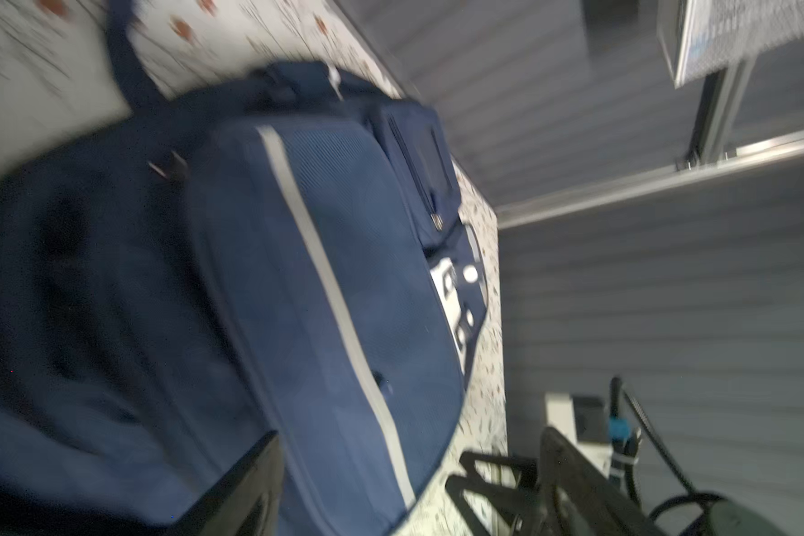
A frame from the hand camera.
Quick one: lateral offset from the jaws to the zip at pixel 395,131? Answer: 0.009m left
How far must the fingertips go to be at the navy strap at pixel 139,89? Answer: 0.278m
Along the approach direction, how far must the gripper still advance to reach the zip at pixel 395,131? Answer: 0.245m
wrist view, how much up or down to line the jaws with the zip at pixel 395,131? Answer: 0.070m up
